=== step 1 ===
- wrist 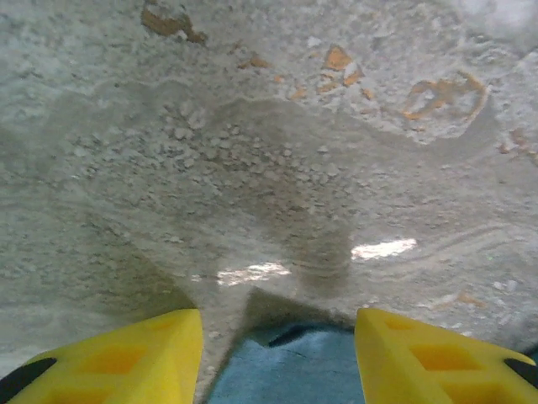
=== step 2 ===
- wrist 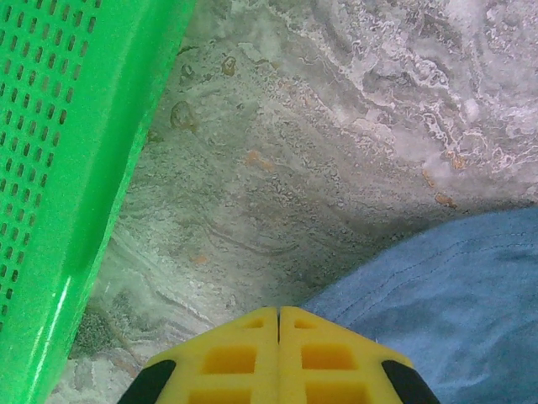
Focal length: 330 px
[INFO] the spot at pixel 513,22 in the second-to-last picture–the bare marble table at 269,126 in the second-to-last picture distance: 2.3 in
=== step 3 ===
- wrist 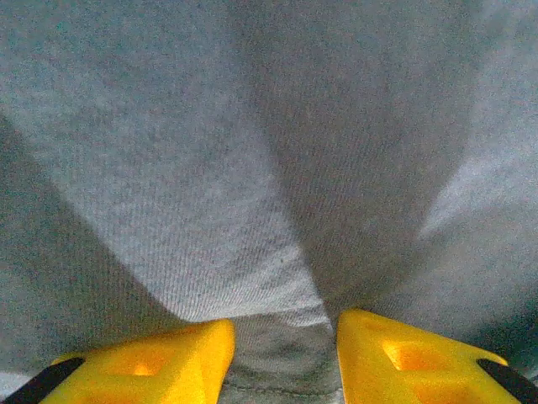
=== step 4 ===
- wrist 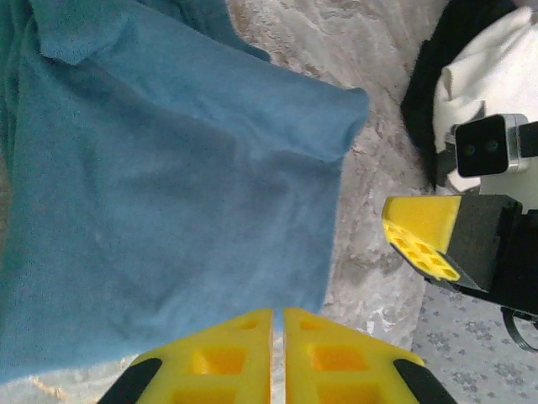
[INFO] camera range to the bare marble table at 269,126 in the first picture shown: 2.8 in
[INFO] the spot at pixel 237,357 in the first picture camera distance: 4.0 in
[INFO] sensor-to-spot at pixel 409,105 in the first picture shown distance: 3.0 in
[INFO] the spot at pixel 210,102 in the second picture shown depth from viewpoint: 6.5 in
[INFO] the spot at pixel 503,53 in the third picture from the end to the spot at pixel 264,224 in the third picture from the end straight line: 5.5 in
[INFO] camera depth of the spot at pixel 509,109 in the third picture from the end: 6.1 in
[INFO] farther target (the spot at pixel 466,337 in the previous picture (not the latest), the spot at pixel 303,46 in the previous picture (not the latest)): The spot at pixel 466,337 in the previous picture (not the latest)
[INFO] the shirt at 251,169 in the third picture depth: 2.8 in
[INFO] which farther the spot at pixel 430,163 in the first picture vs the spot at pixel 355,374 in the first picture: The spot at pixel 355,374 in the first picture
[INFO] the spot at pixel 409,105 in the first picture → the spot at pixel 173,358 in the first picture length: 3.1 in
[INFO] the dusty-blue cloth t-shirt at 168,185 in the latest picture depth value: 6.8 in
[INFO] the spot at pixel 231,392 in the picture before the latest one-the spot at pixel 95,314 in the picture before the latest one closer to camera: The spot at pixel 95,314 in the picture before the latest one
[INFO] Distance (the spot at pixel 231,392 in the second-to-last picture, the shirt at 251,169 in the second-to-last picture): 2.8 in
